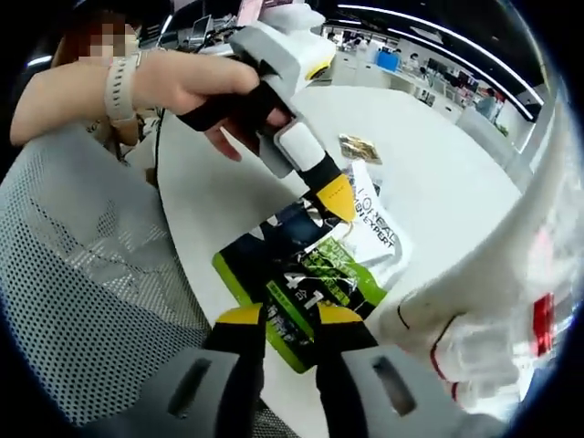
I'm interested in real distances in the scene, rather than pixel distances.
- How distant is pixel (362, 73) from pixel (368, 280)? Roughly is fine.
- ~2825 mm
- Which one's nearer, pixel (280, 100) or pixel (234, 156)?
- Pixel (280, 100)
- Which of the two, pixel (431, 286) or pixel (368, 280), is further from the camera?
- Pixel (368, 280)
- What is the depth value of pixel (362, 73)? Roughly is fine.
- ~1902 mm
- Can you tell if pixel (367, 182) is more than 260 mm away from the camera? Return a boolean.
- False
